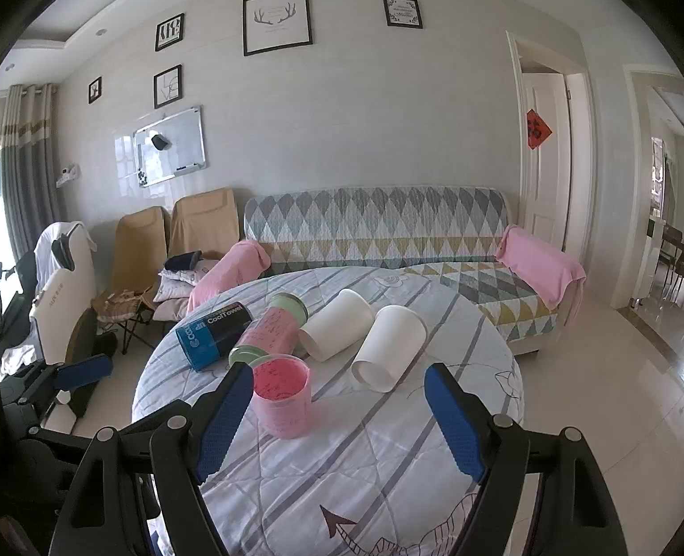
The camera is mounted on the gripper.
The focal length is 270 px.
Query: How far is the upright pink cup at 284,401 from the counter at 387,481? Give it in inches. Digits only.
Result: 4.6
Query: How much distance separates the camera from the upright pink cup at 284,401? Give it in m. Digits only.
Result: 0.207
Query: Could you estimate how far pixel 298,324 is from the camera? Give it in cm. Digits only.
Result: 36.5
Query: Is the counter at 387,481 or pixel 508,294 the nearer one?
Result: counter at 387,481
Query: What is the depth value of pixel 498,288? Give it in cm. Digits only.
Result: 115.3
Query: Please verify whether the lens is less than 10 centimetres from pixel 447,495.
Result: No.
